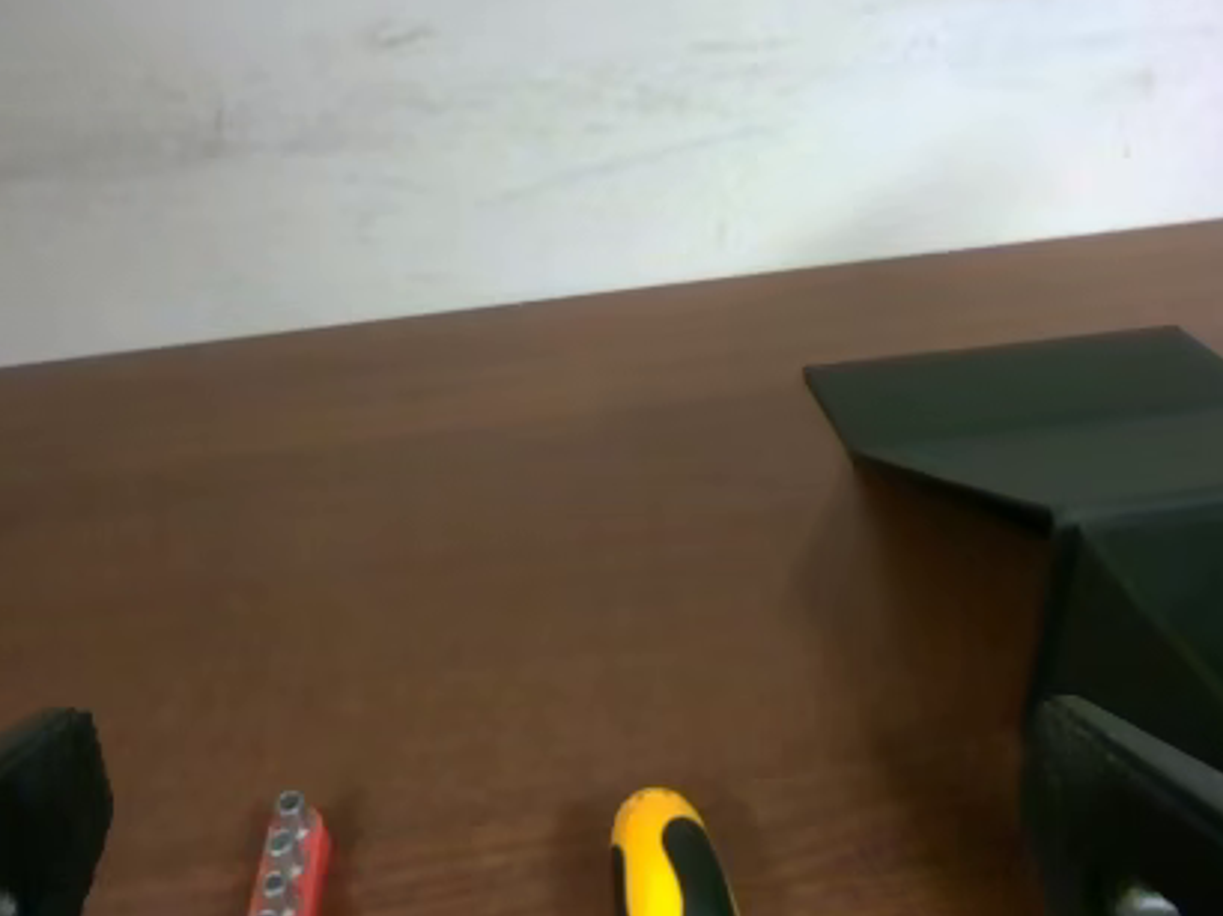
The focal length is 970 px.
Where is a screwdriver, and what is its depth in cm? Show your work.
Pixel: (669, 875)
Edge pixels: (617, 872), (721, 864)
Apparent size = √((721 - 617)² + (872 - 864)²) = 104 px
True size ≈ 2.6 cm
Distance from the camera = focal length × true size / apparent size = 970 × 2.6 / 104 = 24.2 cm
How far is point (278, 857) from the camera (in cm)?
27.0
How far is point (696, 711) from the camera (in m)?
0.325
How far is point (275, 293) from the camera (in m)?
0.626
